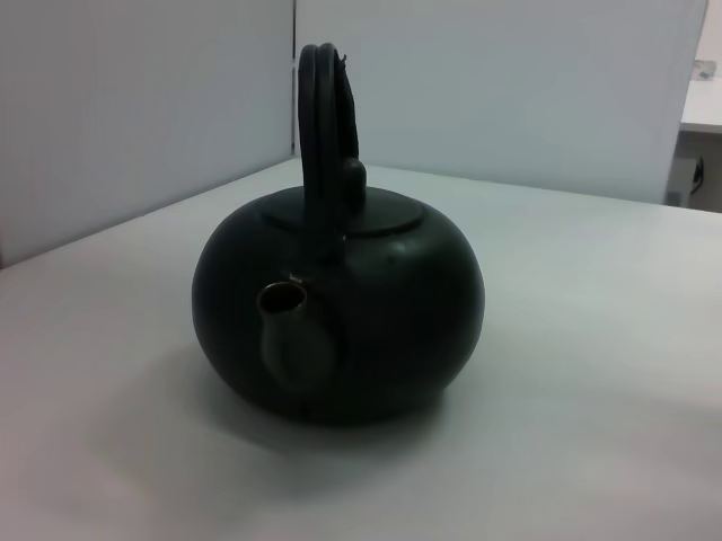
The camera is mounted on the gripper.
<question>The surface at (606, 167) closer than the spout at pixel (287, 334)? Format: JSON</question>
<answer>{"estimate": false}</answer>
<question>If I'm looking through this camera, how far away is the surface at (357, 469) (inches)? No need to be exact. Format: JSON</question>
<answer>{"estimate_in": 11}</answer>
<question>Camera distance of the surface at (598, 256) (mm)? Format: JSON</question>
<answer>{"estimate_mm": 516}</answer>
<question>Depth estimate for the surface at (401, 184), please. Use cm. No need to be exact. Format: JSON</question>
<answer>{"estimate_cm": 70}</answer>
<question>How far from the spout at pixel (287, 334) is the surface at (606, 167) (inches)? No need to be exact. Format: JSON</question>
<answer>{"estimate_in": 22}</answer>
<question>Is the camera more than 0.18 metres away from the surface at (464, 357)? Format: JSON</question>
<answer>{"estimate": true}</answer>
